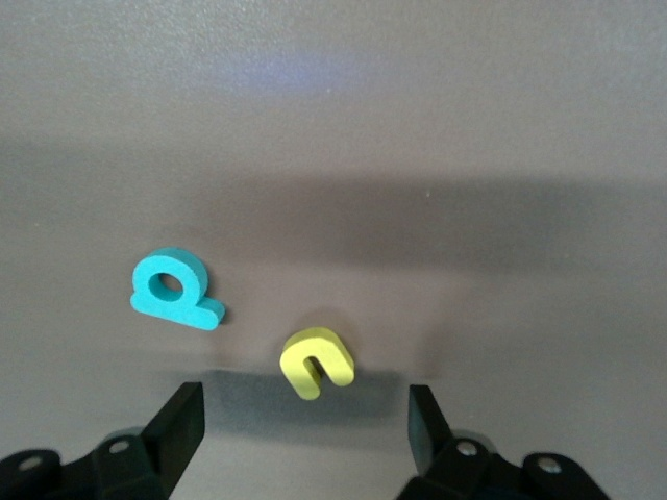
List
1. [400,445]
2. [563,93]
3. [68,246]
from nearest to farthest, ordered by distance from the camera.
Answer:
1. [563,93]
2. [68,246]
3. [400,445]

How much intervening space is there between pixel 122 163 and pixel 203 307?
56mm

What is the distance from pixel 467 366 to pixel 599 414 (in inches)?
2.31

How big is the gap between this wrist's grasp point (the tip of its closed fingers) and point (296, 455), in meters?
0.03

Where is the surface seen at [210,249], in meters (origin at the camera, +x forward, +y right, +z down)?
(0.142, -0.044, -0.001)

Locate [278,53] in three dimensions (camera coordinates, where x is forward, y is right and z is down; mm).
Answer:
(121, -17, -60)

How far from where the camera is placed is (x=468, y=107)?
0.406ft

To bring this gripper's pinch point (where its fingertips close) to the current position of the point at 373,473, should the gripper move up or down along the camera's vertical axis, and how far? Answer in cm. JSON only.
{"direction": "down", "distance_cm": 3.6}

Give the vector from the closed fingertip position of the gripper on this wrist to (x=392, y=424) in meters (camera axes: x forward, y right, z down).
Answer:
(0.001, 0.034, 0.011)

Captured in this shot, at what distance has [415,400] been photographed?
0.450 ft

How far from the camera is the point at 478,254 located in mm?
139

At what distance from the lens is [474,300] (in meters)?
0.14

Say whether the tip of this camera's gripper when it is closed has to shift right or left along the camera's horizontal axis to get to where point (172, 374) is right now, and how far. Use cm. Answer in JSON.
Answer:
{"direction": "left", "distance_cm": 5.5}

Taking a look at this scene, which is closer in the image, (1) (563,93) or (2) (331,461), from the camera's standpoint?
(1) (563,93)

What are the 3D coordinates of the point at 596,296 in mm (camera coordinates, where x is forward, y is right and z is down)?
(143, 93, 16)

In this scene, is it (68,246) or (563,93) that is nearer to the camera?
(563,93)

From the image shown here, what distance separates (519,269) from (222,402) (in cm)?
12.6

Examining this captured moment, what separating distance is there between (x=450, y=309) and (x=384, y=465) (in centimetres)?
7.8

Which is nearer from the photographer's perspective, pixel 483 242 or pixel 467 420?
pixel 483 242

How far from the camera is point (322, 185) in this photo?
0.438 ft

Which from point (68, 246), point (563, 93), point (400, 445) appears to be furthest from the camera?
point (400, 445)

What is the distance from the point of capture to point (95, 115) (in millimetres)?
129

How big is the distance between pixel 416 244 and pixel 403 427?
0.260ft

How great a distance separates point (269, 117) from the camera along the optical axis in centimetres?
12.7

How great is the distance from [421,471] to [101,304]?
128 millimetres

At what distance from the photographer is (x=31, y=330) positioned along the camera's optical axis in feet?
0.51

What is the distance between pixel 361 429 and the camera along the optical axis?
16.6 centimetres
